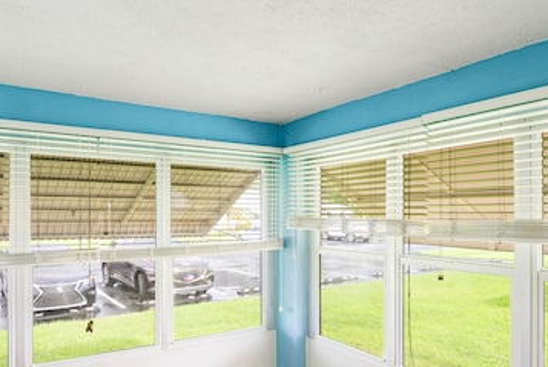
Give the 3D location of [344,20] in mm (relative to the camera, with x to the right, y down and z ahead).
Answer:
(305, -722, 1937)

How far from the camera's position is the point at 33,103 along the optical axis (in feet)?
8.84

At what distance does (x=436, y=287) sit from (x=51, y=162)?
2.96 m

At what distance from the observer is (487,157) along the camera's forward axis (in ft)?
8.22

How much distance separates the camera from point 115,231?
9.91 feet

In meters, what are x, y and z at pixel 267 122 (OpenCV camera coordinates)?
(-0.08, -0.56, 3.86)

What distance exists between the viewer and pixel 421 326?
2.92 meters

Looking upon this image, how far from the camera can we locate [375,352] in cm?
316

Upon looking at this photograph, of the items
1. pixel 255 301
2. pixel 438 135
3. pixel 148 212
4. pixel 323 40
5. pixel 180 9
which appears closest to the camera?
pixel 180 9

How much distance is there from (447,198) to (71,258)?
8.36 feet

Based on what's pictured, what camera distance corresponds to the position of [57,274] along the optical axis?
2.79 metres

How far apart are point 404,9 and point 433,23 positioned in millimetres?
231

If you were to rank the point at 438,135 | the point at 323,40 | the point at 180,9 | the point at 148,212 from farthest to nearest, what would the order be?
1. the point at 148,212
2. the point at 438,135
3. the point at 323,40
4. the point at 180,9

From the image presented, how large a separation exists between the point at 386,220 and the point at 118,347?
7.29 ft

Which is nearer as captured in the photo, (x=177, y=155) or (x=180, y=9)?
(x=180, y=9)

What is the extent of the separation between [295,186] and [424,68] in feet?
4.96

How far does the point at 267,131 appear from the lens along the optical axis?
12.8 ft

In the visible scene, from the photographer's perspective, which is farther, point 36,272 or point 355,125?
point 355,125

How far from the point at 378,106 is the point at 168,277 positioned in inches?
82.6

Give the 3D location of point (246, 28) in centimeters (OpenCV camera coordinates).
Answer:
(-14, -72, 197)

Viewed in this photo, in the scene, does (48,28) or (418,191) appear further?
(418,191)

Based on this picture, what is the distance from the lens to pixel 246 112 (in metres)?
3.51

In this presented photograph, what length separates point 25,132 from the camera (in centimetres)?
263
